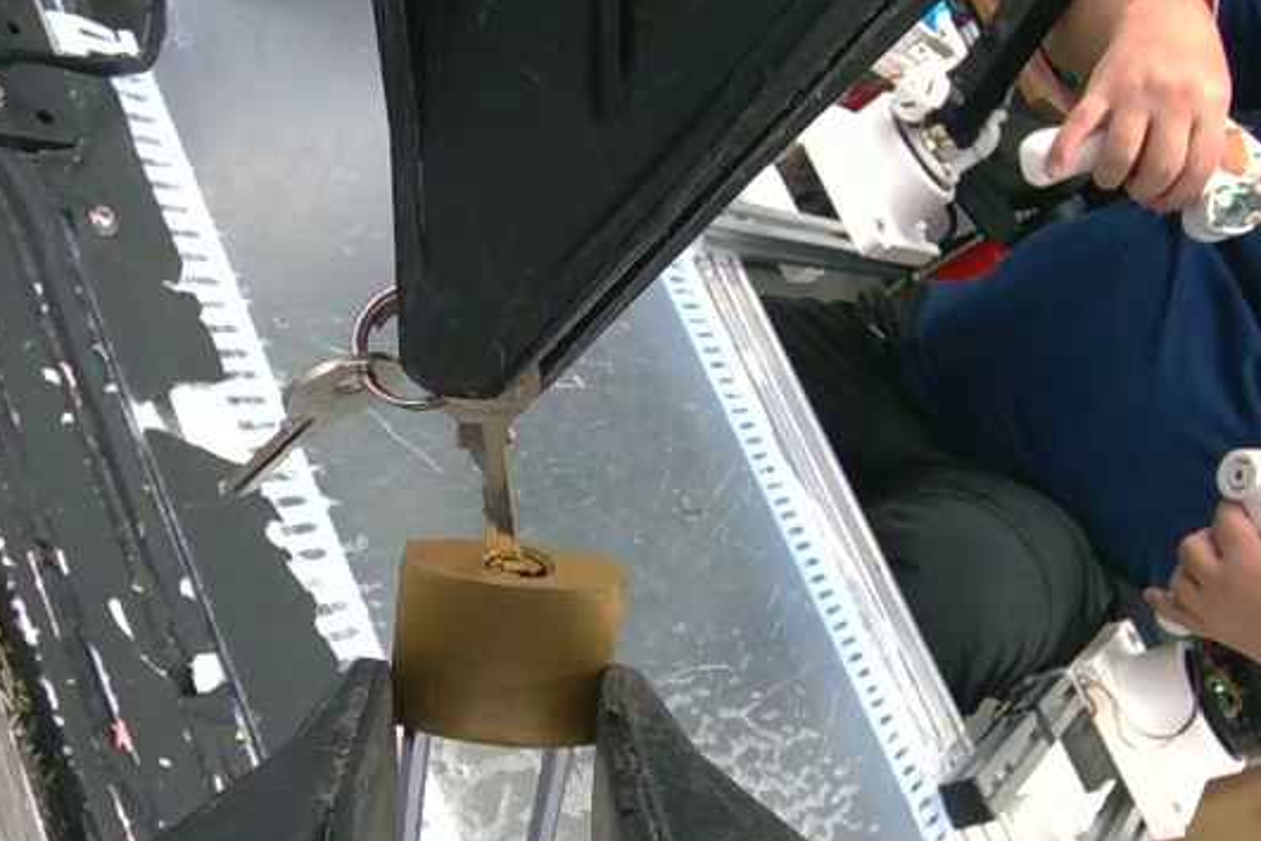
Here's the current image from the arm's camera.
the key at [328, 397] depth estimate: 0.122 m
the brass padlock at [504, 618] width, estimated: 0.029 m
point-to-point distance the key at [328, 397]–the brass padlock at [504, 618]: 0.035 m
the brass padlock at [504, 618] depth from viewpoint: 0.131 m
